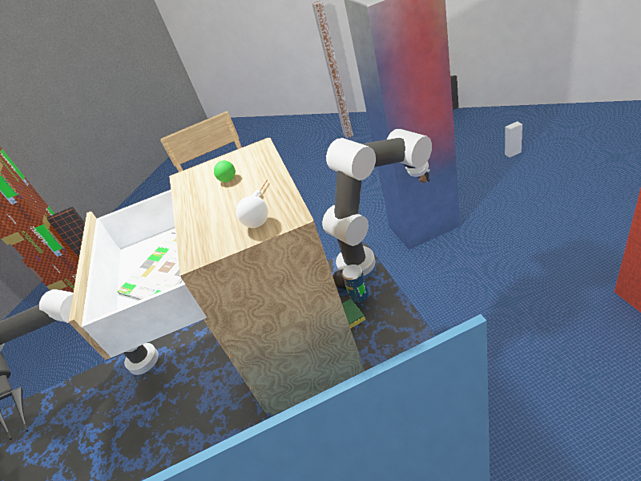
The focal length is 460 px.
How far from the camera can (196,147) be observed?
271.9 centimetres

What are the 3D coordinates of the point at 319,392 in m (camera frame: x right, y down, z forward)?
(-0.003, 0.427, 1.289)

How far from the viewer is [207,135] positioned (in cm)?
270.3

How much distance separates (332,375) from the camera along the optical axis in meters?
1.261

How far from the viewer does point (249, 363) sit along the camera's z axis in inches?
44.44

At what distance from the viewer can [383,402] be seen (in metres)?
1.001

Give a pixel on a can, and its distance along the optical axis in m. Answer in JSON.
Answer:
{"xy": [355, 283], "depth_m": 1.442}

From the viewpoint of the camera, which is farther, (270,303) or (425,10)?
(425,10)

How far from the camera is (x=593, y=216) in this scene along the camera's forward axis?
2518 millimetres

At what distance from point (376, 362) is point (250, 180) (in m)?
0.637

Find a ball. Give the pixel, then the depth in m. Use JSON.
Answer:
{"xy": [251, 212], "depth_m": 0.921}

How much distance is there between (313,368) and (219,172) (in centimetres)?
56.2

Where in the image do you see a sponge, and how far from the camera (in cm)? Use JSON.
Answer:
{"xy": [352, 313], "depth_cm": 144.9}

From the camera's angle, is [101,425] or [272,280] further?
[101,425]

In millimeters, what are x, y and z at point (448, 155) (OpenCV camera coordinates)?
(665, -440, 2382)

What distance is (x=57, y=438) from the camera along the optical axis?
4.635 ft

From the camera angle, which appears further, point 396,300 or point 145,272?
point 396,300

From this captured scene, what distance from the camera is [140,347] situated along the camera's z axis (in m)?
1.497

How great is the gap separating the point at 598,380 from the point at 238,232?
1.688 meters

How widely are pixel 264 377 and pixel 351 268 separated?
456 mm
